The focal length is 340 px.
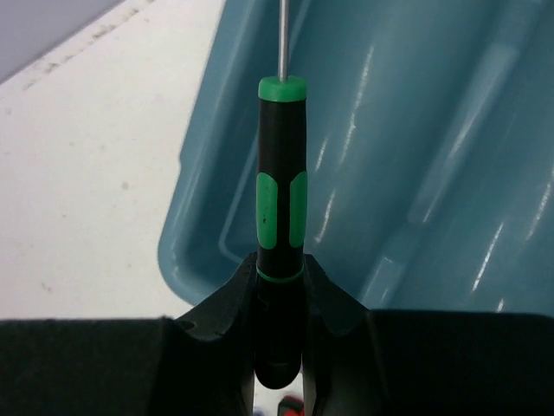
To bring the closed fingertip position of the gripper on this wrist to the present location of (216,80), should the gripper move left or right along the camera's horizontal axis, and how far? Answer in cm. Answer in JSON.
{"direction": "left", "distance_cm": 3.5}

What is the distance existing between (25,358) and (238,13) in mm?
198

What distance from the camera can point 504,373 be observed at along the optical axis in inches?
1.21

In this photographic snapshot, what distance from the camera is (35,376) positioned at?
1.22 inches

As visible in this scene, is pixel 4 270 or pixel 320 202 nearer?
pixel 320 202

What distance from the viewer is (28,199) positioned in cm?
39.4

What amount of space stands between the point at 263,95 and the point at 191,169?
134 millimetres

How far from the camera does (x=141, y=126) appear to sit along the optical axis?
0.325 meters

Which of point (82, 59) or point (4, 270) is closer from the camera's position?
point (82, 59)

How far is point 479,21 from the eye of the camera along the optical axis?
20.4cm

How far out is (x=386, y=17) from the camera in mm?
230

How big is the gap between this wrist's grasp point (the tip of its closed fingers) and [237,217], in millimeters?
103

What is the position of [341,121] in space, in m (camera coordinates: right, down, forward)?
(0.043, -0.064, 0.245)

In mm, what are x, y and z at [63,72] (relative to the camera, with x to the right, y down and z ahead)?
(-226, -143, 350)

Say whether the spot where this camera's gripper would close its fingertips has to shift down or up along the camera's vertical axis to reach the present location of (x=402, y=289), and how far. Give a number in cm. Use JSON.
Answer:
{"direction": "down", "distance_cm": 2.5}

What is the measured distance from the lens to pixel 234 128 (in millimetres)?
212

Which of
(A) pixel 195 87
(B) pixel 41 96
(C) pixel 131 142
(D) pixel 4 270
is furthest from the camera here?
(D) pixel 4 270

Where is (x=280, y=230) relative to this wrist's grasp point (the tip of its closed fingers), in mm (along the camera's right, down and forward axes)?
(2, -18, -52)

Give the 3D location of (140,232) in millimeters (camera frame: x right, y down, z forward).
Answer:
(-141, 22, 341)

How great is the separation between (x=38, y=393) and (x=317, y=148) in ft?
0.769

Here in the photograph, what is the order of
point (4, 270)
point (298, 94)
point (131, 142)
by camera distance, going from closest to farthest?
point (298, 94) < point (131, 142) < point (4, 270)

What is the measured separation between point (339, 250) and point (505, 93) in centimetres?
14.0

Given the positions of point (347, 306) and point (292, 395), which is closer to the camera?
point (347, 306)

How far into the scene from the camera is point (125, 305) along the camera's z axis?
1.183 feet

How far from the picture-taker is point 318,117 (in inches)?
9.79

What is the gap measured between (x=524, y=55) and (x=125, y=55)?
12.58 inches

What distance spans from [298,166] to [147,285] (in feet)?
0.999
